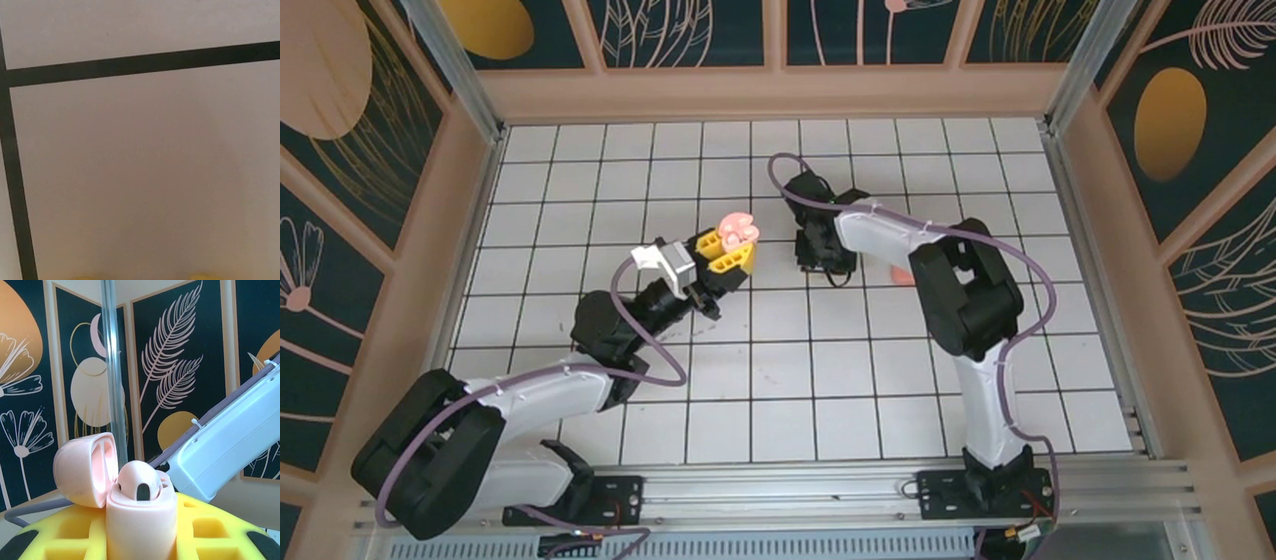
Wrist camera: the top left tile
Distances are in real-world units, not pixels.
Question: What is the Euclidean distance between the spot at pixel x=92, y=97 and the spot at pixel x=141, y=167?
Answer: 19 mm

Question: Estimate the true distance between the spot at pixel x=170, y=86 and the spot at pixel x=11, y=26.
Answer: 38 mm

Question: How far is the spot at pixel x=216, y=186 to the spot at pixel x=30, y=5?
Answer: 58 mm

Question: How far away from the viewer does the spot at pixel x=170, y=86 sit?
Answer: 86 mm

